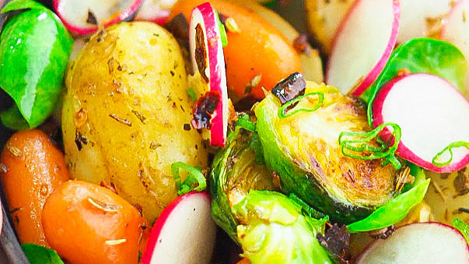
* **3D dist the radish slice near (209, 69) to the roasted brussels sprout near (323, 153):** 29 mm
* **line length the sliced green onion near (299, 109) to the golden potato near (130, 114):** 36 mm
* **line length pixel (352, 60) to pixel (50, 78):** 68 mm
* **the radish slice near (209, 69) depth (from camera):** 238 mm
* **lens-to-roasted brussels sprout near (323, 153) distance:** 237 mm
* **depth reading for the sliced green onion near (299, 109):** 238 mm
